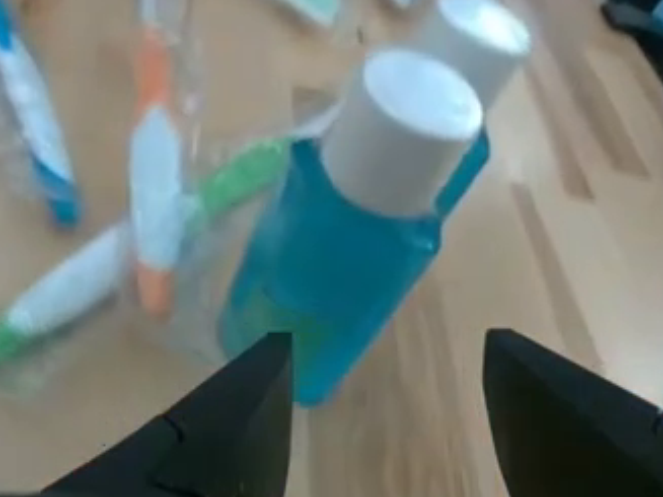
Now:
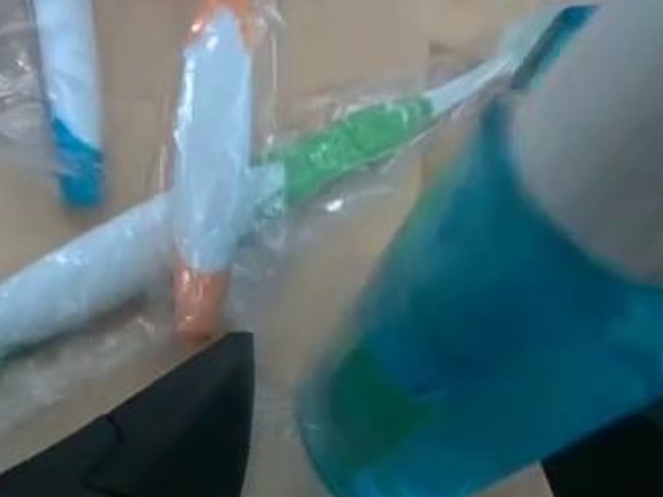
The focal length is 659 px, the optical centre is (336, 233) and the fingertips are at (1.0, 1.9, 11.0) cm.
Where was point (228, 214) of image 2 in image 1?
[170, 230]
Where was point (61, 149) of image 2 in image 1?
[48, 185]
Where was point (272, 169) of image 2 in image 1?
[193, 198]
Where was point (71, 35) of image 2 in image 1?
[39, 107]
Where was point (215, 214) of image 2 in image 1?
[162, 232]
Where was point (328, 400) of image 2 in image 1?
[239, 323]
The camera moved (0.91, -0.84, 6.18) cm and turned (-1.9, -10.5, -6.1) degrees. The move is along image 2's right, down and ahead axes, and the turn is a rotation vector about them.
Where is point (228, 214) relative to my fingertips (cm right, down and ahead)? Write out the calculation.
In image 1: (170, 230)
Lens distortion: small
Without the rotation = (170, 230) rotated by (1.9, 10.5, 6.1) degrees = (296, 198)
Disparity in x = 296 - 228 = 68 px
Pixels from centre = 296 - 336 = -40 px
Depth = (focal length * move right - pixels from centre * move ahead) / disparity = (659 * 0.91 - (-40) * 6.18) / 68 = (599.69 - (-247.2)) / 68 = 846.89 / 68 = 12.5 cm
Right of the camera = (x - centre x) * depth / focal length = (228 - 336) * 12.5 / 659 = -2.0 cm
Down from the camera = (y - centre y) * depth / focal length = (214 - 233) * 12.5 / 659 = -0.4 cm
From the fingertips = (right, down, depth) - fingertips = (-2.0, -0.4, 12.5) - (1.0, 1.9, 11.0) = (-3.0, -2.3, 1.5) cm
Between the fingers? no
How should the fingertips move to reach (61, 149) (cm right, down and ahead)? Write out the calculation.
In image 1: (48, 185)
Lens distortion: small
Without the rotation = (48, 185) rotated by (1.9, 10.5, 6.1) degrees = (189, 144)
Disparity in x = 189 - 61 = 128 px
Pixels from centre = 189 - 336 = -147 px
Depth = (focal length * move right - pixels from centre * move ahead) / disparity = (659 * 0.91 - (-147) * 6.18) / 128 = (599.69 - (-908.46)) / 128 = 1508.15 / 128 = 11.8 cm
Right of the camera = (x - centre x) * depth / focal length = (61 - 336) * 11.8 / 659 = -4.9 cm
Down from the camera = (y - centre y) * depth / focal length = (149 - 233) * 11.8 / 659 = -1.5 cm
From the fingertips = (right, down, depth) - fingertips = (-4.9, -1.5, 11.8) - (1.0, 1.9, 11.0) = (-5.9, -3.4, 0.8) cm
Between the fingers? no
